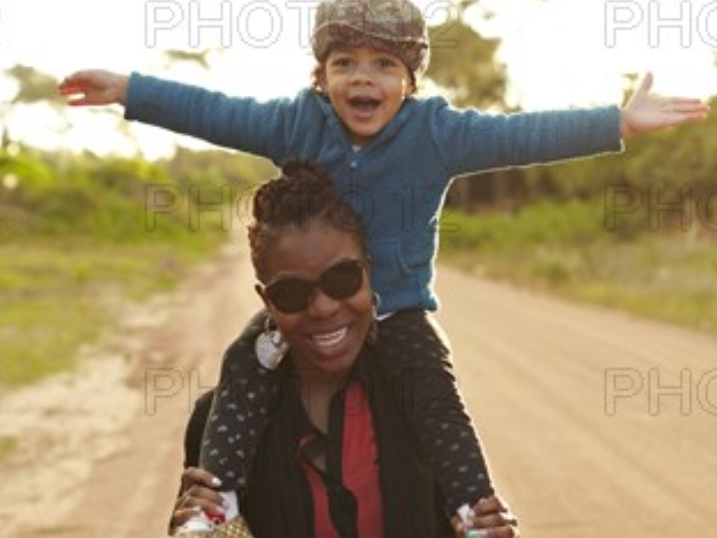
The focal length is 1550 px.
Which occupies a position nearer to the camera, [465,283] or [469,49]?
[465,283]

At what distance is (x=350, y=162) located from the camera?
3.30 m

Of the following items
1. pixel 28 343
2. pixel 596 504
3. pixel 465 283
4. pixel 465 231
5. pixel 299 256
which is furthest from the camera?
pixel 465 231

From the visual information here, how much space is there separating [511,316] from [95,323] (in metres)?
5.54

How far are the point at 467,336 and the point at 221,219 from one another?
4537cm

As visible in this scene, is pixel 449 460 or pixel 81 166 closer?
pixel 449 460

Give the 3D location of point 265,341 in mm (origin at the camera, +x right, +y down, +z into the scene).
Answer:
(-194, 151, 3242)

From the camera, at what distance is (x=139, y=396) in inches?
559

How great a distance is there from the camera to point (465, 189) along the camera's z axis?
53228mm

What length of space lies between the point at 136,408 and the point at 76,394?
1146mm

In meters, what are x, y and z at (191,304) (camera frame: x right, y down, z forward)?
(-2.59, 0.55, 24.19)

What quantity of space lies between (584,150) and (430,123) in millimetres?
331

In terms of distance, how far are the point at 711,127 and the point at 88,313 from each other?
18.2m

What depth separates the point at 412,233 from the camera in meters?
3.34

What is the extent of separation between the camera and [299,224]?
313cm

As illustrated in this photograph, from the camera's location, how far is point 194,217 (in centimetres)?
5461

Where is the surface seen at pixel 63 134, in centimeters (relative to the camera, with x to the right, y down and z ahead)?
(-1324, -603, 6980)

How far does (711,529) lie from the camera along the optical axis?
26.6ft

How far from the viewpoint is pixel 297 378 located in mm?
3264

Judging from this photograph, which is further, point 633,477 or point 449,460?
point 633,477

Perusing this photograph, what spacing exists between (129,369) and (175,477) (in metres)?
6.23

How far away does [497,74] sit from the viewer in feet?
163

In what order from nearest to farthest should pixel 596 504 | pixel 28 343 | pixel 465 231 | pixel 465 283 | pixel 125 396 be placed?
pixel 596 504
pixel 125 396
pixel 28 343
pixel 465 283
pixel 465 231
